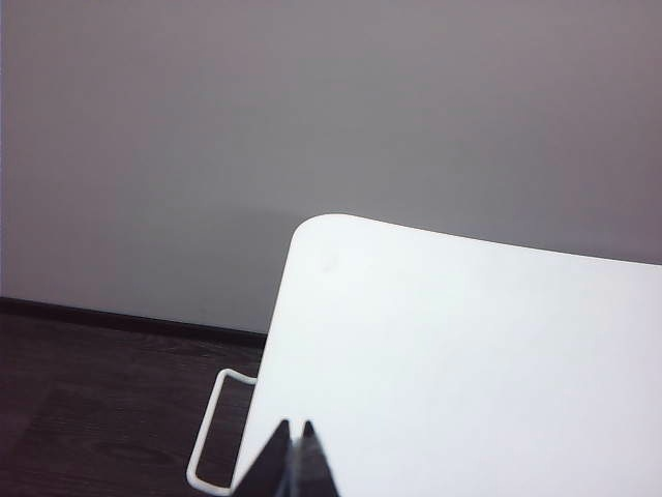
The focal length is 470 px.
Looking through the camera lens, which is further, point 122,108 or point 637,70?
point 122,108

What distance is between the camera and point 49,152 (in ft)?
2.907

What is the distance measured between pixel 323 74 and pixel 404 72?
123mm

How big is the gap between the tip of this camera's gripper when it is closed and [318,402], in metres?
0.225

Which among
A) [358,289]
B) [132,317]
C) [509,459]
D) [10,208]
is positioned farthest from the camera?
[132,317]

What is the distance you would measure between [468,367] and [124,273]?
0.973 m

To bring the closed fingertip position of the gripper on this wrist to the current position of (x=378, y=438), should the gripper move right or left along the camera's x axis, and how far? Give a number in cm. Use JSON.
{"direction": "right", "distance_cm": 3.3}

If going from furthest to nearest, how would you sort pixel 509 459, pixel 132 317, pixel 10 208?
pixel 132 317 → pixel 10 208 → pixel 509 459

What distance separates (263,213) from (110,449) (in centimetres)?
66.2

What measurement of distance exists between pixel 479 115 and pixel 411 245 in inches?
14.63

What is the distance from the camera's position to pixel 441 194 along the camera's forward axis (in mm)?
833

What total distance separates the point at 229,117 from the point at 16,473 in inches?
35.87

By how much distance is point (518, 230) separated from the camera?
867mm

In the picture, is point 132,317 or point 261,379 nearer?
point 261,379

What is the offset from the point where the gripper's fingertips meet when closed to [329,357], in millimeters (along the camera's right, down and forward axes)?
(2, 41, 246)

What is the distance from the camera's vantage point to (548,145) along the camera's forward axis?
29.38 inches

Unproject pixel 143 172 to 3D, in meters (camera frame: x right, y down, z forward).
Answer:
(-0.370, -0.146, 0.889)

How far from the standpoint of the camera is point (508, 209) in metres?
0.837

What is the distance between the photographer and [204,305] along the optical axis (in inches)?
45.92

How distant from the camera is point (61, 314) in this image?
4.175ft

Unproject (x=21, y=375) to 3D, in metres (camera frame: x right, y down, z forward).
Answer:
(-0.806, 0.317, 1.191)

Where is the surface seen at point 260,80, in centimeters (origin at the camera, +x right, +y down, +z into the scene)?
(-12.4, -26.4, 73.4)

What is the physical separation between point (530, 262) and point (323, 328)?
21.9 cm

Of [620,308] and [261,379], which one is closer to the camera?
[261,379]

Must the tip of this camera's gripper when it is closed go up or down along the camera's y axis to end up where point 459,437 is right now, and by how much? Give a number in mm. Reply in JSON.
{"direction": "down", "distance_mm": 84}

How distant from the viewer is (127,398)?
1.165 metres

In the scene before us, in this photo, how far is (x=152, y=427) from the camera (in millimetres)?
1120
